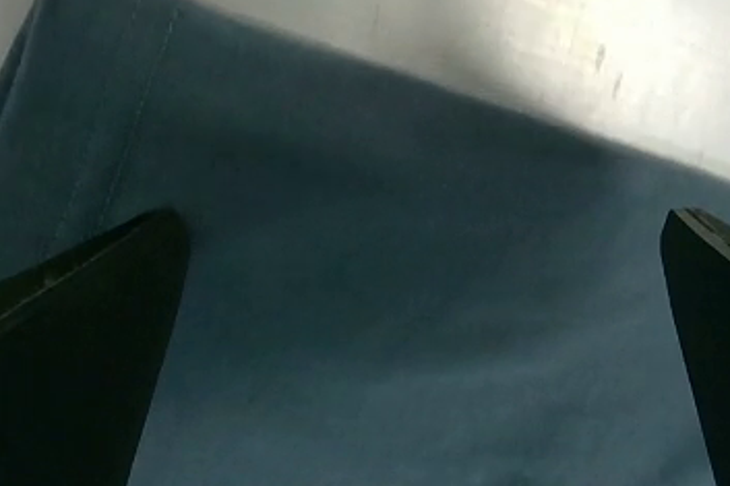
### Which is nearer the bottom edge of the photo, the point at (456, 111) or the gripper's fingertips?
The gripper's fingertips.

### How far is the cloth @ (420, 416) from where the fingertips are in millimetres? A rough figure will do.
48 mm.

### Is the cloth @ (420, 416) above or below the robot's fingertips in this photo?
Below.

